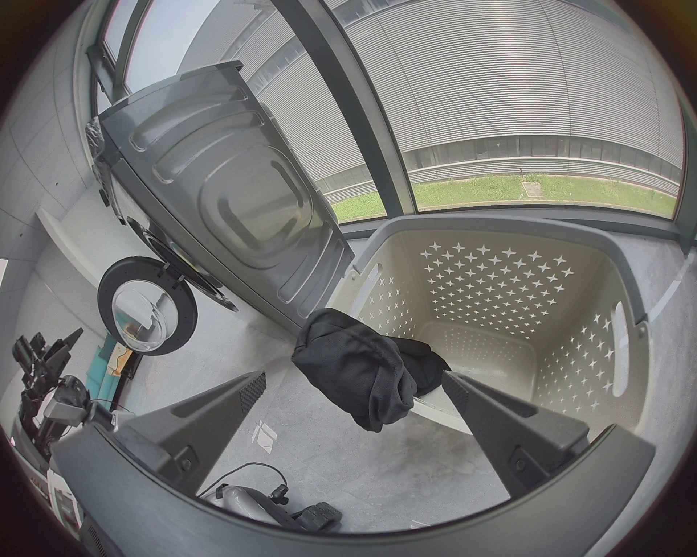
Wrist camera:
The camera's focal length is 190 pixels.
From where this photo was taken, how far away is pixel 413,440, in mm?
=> 343
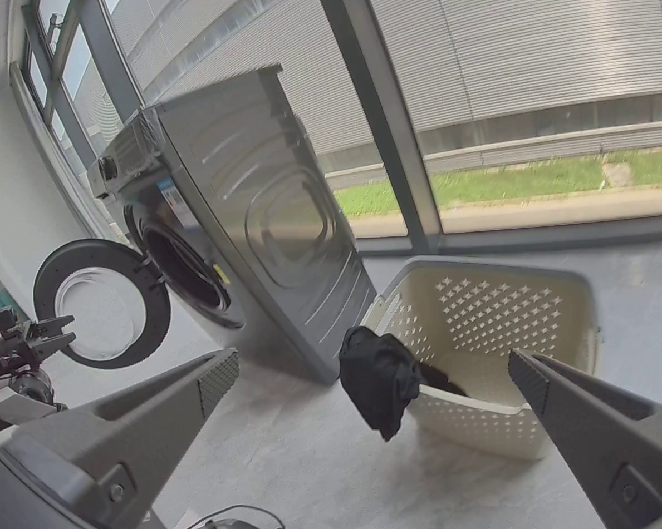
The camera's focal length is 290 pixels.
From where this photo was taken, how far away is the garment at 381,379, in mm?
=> 435
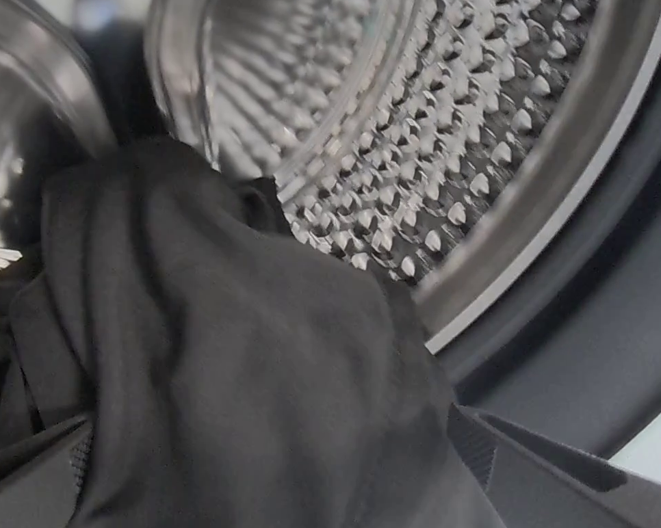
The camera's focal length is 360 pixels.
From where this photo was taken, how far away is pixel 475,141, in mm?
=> 233
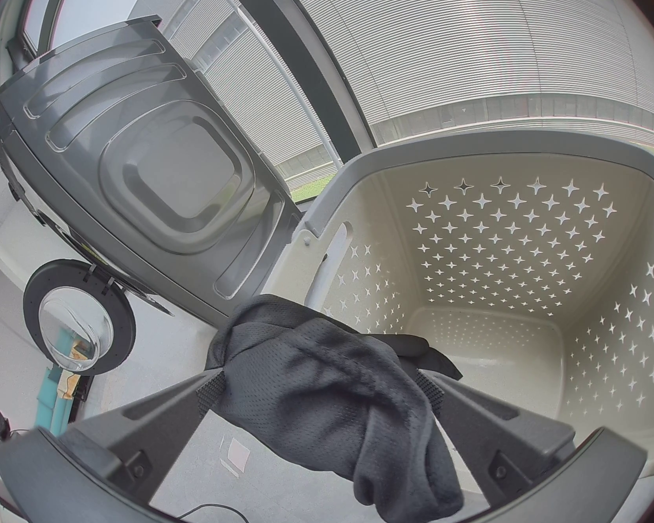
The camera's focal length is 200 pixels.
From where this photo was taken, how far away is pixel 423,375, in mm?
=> 90
